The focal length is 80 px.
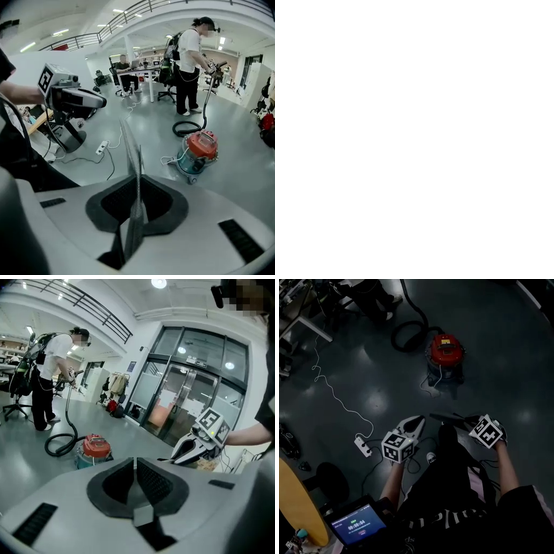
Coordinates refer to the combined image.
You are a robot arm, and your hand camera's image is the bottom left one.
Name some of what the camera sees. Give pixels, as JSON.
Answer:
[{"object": "mezzanine railing", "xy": [88, 308]}]

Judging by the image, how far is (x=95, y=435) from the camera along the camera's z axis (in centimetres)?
71.9

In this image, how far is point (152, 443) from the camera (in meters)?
2.067

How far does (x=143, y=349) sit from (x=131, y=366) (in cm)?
84.0

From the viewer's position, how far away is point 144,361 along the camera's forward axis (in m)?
2.839

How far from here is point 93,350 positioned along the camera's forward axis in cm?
355.2

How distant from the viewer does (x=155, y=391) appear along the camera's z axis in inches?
102.51

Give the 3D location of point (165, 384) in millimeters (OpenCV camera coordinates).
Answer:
(921, -1048, 2526)

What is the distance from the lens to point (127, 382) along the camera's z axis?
9.057ft

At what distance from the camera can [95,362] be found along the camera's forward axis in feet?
16.512

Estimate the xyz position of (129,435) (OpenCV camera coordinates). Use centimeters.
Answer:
(-20.6, 47.6, 197.6)

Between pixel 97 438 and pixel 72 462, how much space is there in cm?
51.3

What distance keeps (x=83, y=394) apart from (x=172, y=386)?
18.177 feet

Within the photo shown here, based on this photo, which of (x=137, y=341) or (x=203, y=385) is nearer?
(x=203, y=385)

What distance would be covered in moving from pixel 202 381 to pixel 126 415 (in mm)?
2941

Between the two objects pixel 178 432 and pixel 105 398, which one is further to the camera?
pixel 105 398

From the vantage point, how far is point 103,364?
418.2 centimetres

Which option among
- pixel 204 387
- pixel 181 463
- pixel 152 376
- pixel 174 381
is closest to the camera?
pixel 181 463
